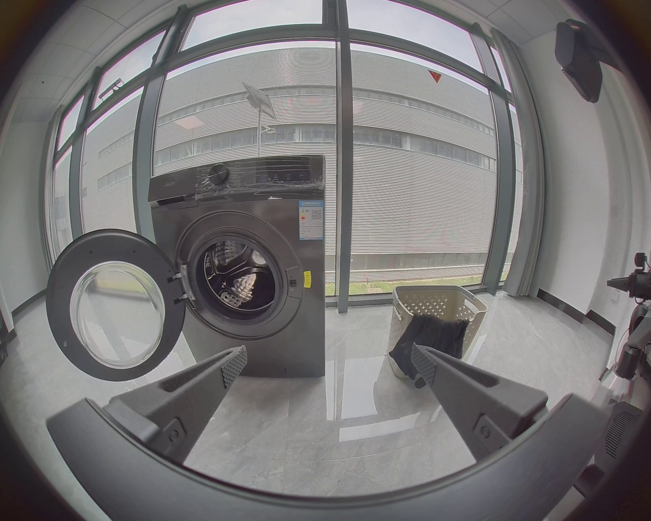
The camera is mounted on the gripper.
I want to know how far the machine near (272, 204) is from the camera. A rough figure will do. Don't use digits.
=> Four hundred fifty-seven millimetres
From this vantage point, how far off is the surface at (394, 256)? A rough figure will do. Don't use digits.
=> One thousand two hundred forty-seven millimetres
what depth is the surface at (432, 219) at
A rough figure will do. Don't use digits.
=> One thousand one hundred eighty-one millimetres
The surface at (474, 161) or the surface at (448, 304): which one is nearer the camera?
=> The surface at (448, 304)
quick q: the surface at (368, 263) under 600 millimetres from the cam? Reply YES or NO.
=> NO
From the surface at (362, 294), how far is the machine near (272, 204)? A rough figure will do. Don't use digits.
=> One thousand forty-one millimetres
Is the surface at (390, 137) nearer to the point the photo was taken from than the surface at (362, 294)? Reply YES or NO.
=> YES
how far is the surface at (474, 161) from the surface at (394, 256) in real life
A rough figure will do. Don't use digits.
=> One thousand eighty-three millimetres
